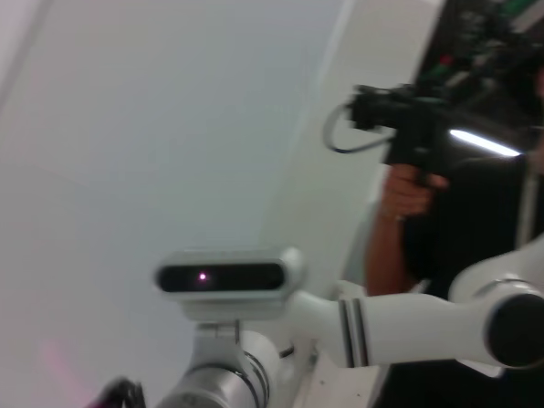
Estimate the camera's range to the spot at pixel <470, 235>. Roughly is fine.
~79 cm

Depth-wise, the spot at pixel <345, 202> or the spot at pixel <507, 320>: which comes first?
the spot at pixel <507, 320>

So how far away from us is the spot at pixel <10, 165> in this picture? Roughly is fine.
~71 cm

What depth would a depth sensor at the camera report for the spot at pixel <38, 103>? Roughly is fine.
~72 cm

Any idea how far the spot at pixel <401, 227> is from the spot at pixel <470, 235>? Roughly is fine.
~9 cm

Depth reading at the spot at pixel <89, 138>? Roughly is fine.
~72 cm

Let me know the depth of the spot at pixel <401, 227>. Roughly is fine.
~80 cm

